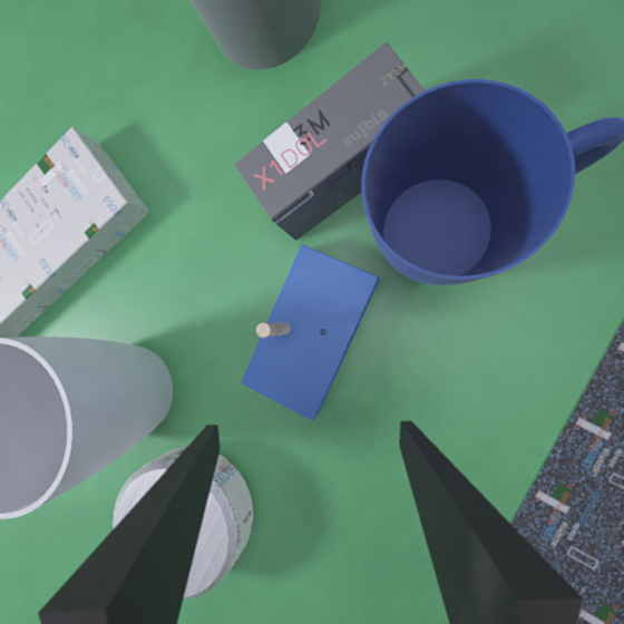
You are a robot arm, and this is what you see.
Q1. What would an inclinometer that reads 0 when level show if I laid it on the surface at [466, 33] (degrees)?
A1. ~0°

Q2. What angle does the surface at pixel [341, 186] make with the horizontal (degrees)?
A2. ~90°

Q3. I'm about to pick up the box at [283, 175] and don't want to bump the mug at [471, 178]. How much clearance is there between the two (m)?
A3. ~0.010 m

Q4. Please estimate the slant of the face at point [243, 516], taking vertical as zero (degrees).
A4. ~0°

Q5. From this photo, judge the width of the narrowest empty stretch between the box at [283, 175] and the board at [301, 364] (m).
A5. ~0.009 m

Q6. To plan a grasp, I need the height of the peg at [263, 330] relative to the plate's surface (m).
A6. ~0.040 m

